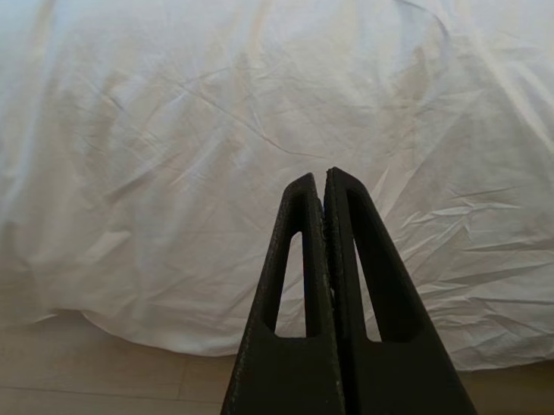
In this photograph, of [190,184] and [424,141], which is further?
[190,184]

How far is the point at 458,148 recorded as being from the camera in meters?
0.42

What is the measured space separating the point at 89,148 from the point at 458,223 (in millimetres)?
352

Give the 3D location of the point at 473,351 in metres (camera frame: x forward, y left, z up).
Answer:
(0.547, -0.219, -0.160)

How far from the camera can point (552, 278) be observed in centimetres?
46.0

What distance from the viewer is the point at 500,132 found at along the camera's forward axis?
0.41 meters

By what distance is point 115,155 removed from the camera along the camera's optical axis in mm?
470

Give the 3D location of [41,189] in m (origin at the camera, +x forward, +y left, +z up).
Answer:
(0.492, 0.233, 0.018)

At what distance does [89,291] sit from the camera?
0.56m

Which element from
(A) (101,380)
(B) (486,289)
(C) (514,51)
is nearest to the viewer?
(C) (514,51)

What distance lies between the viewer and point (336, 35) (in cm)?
42.7

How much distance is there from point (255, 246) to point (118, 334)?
0.26m

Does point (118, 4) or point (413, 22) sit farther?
point (118, 4)

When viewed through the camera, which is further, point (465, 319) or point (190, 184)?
point (465, 319)

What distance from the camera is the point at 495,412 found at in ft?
2.38

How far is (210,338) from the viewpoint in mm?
558

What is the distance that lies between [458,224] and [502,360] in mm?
204

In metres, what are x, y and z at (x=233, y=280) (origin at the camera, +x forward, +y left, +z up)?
(0.499, 0.042, -0.073)

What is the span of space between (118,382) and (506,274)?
2.006 ft

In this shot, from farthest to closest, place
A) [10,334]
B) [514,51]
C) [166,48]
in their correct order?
[10,334], [166,48], [514,51]

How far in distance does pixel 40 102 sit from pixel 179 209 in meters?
0.16

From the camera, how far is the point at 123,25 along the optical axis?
445mm

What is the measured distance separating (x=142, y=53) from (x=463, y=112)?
28.2 cm
